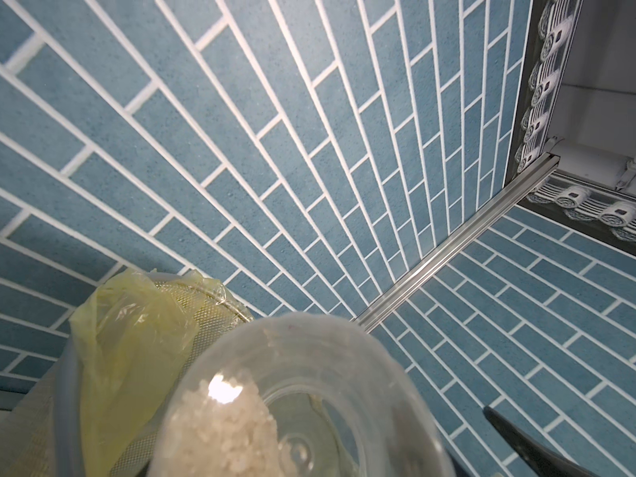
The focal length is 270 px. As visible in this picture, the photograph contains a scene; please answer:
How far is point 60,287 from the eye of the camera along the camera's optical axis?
279mm

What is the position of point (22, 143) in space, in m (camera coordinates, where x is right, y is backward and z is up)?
(-0.249, -0.213, 0.075)

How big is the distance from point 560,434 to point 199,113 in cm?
68.0

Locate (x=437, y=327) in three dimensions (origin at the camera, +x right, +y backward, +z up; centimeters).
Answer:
(26.1, -60.0, -18.7)

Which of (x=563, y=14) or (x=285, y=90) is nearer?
(x=285, y=90)

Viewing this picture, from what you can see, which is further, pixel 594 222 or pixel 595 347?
pixel 594 222

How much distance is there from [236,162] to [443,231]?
1.703ft

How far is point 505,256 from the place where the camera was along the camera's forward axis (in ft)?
2.061

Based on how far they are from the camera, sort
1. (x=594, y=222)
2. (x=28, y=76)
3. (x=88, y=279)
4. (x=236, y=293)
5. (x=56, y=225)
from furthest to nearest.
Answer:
(x=594, y=222)
(x=236, y=293)
(x=88, y=279)
(x=56, y=225)
(x=28, y=76)

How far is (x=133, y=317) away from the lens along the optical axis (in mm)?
142

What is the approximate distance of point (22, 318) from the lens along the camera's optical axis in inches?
10.70

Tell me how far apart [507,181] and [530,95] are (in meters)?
0.196

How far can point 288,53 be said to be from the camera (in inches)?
11.43

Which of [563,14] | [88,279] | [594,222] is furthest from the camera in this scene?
[594,222]

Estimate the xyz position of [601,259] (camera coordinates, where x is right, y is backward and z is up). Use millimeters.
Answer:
(542, -552, -39)

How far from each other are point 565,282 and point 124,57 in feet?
2.492

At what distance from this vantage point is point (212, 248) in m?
0.354

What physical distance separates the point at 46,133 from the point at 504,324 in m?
0.735

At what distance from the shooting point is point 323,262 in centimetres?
49.0

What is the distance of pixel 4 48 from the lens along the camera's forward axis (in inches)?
7.37

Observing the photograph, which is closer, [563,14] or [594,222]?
[563,14]

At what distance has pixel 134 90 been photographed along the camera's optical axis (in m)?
0.238

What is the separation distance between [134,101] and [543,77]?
0.657 meters
